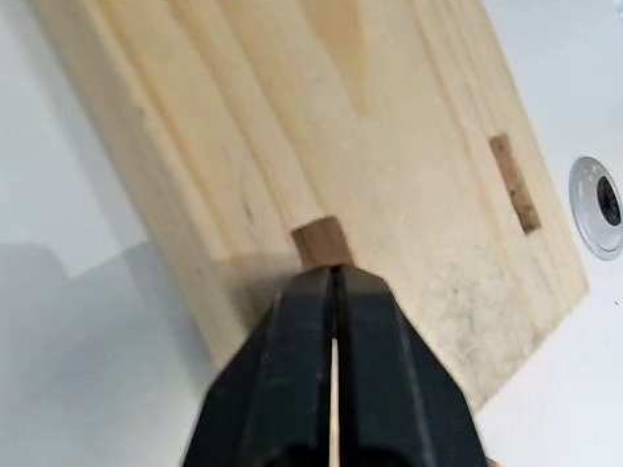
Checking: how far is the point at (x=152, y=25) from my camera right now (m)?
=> about 0.090 m
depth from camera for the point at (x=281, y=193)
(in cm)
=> about 10.0 cm
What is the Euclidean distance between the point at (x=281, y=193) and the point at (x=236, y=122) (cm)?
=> about 1.9 cm
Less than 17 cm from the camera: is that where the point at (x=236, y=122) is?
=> yes
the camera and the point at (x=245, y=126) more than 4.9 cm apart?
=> yes
